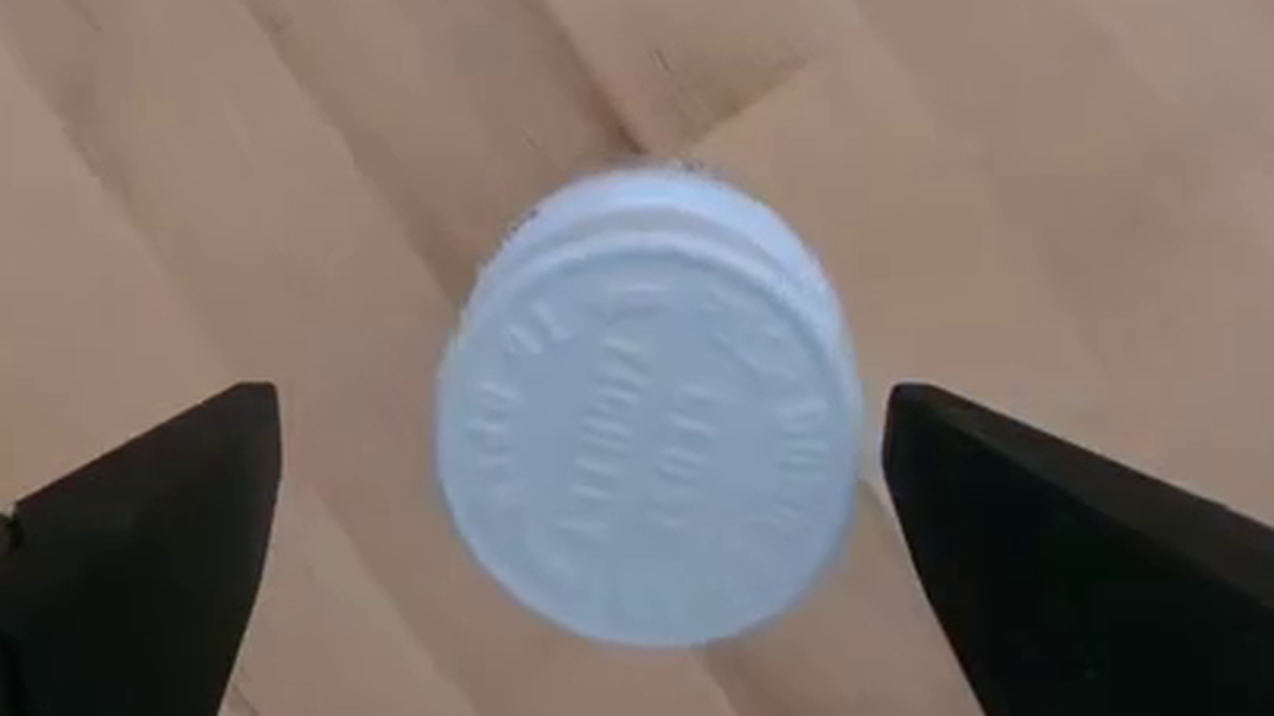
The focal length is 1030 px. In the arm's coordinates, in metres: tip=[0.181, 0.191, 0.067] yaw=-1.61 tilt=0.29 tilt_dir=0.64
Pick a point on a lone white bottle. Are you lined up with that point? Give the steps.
Lone white bottle: at (648, 446)
Where the gripper would land: (595, 420)
Error right in the image ≈ 0.006 m
Error up in the image ≈ 0.001 m
Image right, in the arm's axes = (cos(yaw), sin(yaw)) = (cos(-1.61), sin(-1.61)) = (-0.039, -0.999)
Image up, in the arm's axes = (-sin(yaw), cos(yaw)) = (0.999, -0.039)
Move = error right × image right + error up × image up = 0.006 × (-0.039, -0.999) + 0.001 × (0.999, -0.039) = (0.001, -0.006) m
Target = tip + move = (0.181, 0.191) + (0.001, -0.006) = (0.182, 0.185) m
Length of the move = √(0.001² + (-0.006)²) = 0.006 m
Lined up (within 0.02 m)? 0.006 < 0.02, so yes
